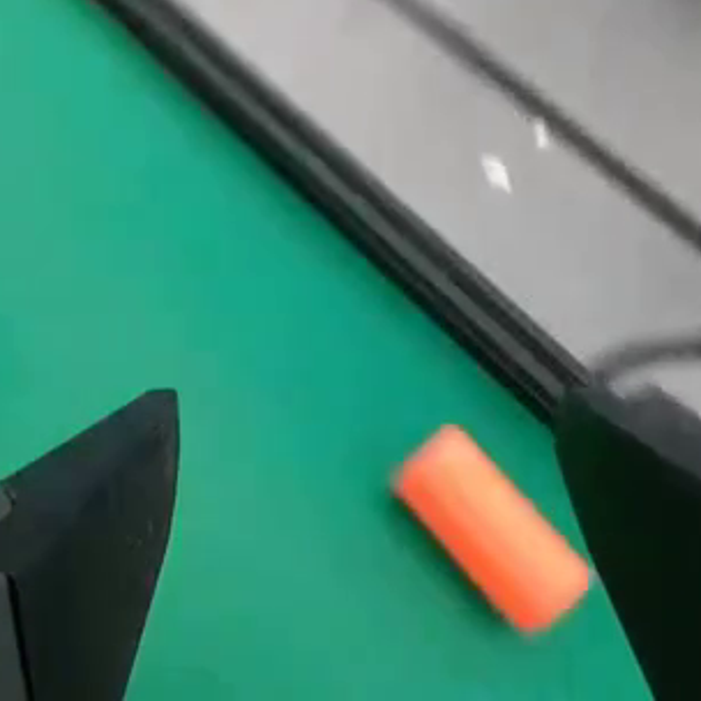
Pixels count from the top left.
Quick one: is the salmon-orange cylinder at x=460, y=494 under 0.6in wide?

No.

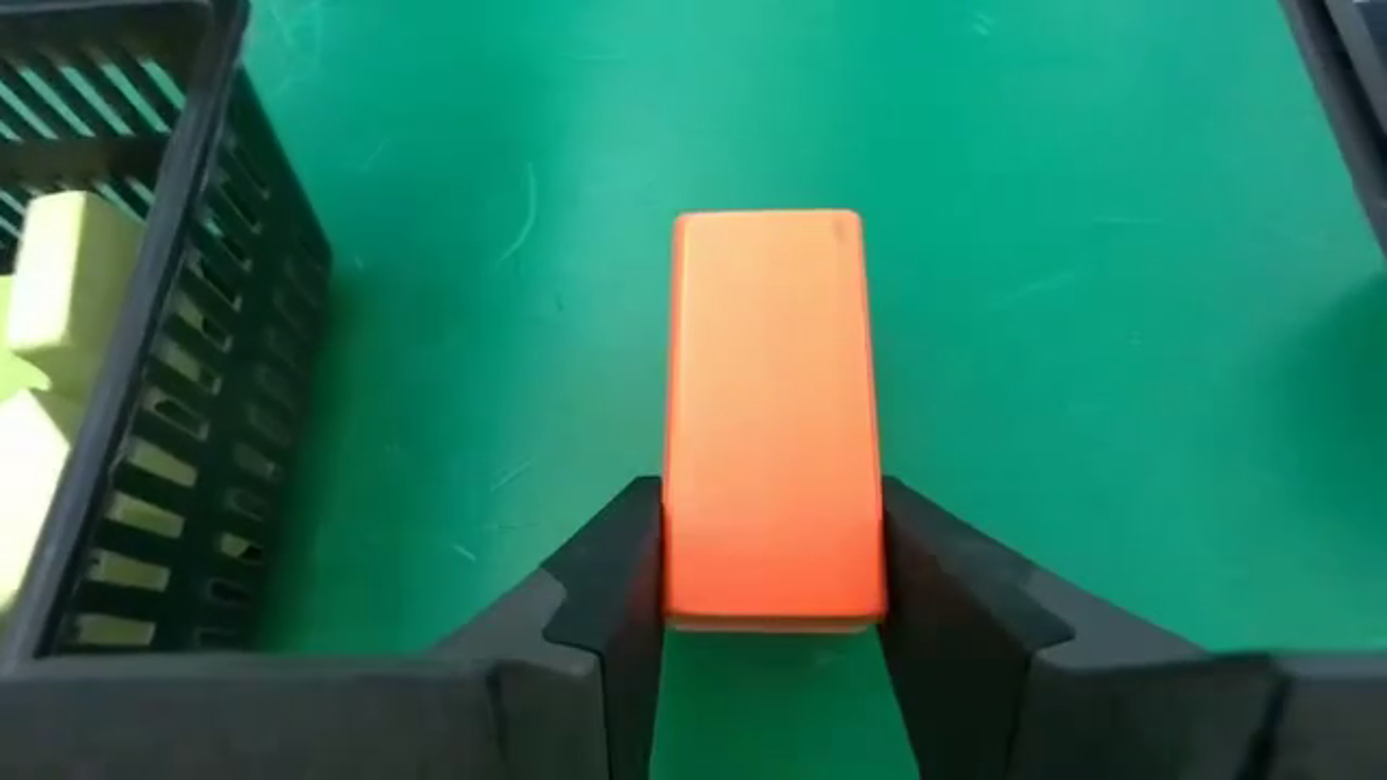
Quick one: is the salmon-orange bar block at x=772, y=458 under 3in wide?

Yes.

